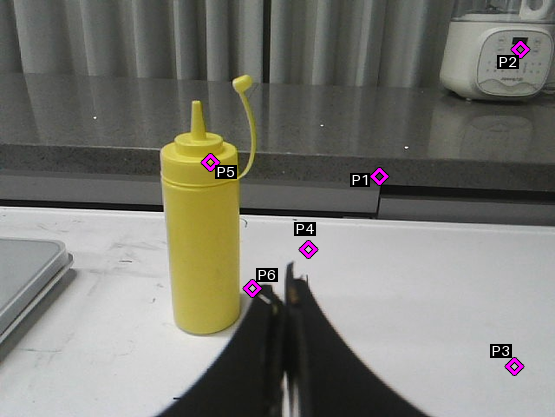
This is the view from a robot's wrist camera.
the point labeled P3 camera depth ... 354 mm
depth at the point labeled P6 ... 448 mm
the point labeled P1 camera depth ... 568 mm
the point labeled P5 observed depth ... 320 mm
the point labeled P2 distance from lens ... 846 mm
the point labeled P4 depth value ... 524 mm
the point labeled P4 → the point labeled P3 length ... 242 mm
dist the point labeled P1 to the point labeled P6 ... 237 mm
